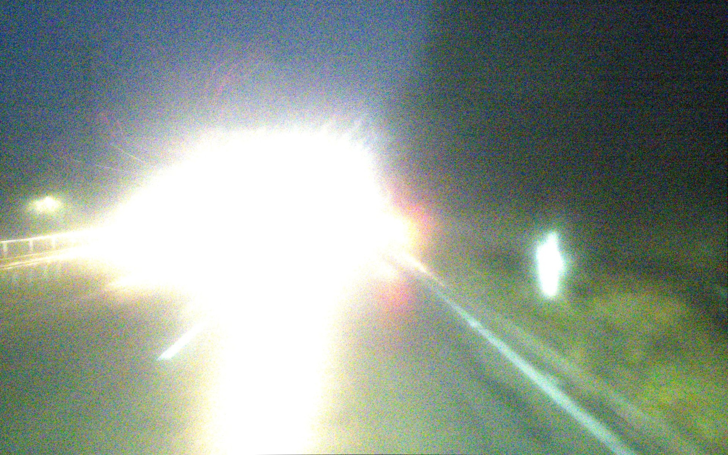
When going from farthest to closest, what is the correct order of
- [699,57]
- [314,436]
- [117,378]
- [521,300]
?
[699,57] → [521,300] → [117,378] → [314,436]

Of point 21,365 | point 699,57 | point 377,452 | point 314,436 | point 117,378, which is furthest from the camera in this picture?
point 699,57

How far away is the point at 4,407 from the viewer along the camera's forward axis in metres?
9.87

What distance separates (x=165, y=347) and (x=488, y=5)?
18.2 meters

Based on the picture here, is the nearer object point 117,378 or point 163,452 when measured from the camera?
point 163,452

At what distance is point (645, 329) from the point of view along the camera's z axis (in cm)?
1168

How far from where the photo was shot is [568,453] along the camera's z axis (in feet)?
25.7

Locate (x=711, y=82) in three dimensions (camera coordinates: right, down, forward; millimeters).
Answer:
(6917, -2750, 25691)

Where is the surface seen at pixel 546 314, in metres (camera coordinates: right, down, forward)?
(2.29, 1.12, 16.05)

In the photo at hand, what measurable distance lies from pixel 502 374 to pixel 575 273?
198 inches

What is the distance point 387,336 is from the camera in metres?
14.9

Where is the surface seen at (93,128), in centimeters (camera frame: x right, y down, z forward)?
(-877, -306, 4242)

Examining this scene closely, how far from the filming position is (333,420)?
8.96m

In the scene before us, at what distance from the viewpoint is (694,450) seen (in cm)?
778

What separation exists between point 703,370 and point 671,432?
1.61m

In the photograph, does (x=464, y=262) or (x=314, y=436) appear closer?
(x=314, y=436)

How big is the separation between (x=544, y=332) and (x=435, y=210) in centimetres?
1560

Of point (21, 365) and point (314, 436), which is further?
point (21, 365)

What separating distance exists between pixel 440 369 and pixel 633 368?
2.23 metres

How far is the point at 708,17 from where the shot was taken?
2716cm

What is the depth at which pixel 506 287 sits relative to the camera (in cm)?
1869

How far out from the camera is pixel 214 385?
1080cm

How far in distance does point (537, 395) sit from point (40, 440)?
4184 millimetres
